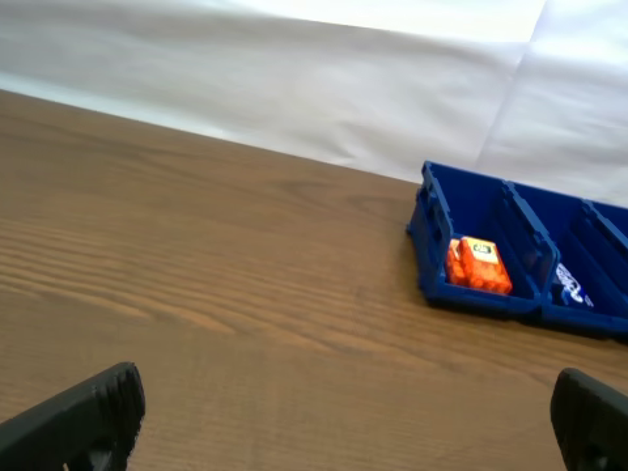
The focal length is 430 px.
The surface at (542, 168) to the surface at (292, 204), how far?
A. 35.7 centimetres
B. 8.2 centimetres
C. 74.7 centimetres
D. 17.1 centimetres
A. 35.7 centimetres

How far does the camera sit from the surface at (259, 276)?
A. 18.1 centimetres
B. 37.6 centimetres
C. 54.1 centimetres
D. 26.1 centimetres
B. 37.6 centimetres

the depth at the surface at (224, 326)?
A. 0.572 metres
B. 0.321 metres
B. 0.321 metres

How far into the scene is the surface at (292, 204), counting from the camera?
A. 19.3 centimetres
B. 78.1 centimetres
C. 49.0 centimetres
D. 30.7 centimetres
C. 49.0 centimetres

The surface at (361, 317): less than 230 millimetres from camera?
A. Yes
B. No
B. No

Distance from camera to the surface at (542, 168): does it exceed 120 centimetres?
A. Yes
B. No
B. No

